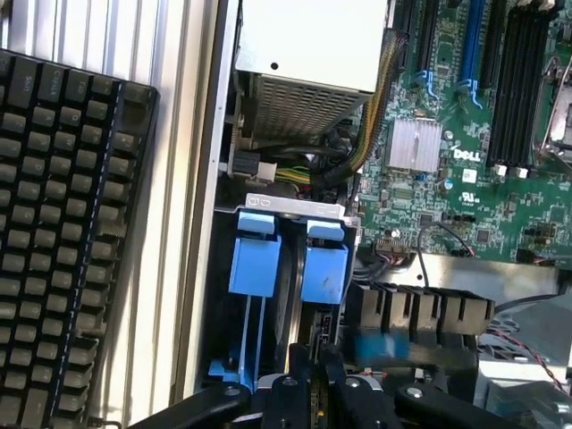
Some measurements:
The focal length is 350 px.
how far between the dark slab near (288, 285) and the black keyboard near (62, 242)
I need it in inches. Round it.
8 inches
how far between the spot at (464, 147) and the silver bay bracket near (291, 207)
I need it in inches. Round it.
9 inches
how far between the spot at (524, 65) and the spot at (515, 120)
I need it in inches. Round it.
2 inches
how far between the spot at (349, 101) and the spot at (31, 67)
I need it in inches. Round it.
10 inches
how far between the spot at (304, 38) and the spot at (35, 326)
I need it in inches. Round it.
12 inches
